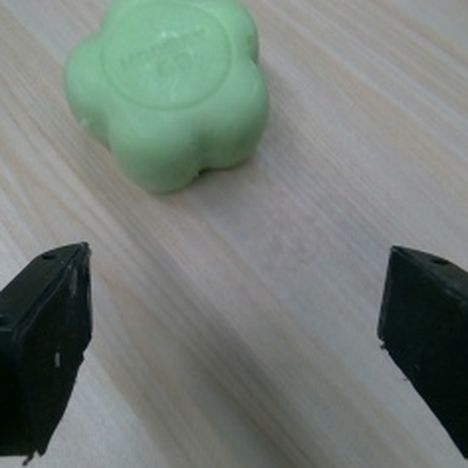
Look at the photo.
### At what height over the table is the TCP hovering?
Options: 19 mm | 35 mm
35 mm

